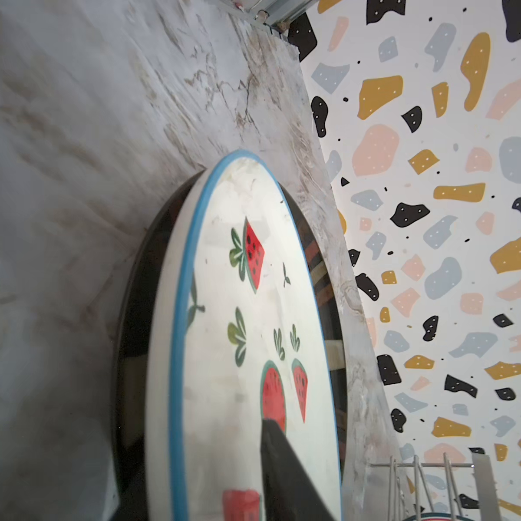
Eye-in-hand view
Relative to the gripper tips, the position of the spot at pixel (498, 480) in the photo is lower.
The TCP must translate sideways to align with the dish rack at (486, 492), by 245 millimeters right.
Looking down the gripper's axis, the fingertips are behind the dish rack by 89 millimeters.
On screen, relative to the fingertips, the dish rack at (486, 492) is lower.
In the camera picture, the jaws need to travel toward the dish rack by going down.
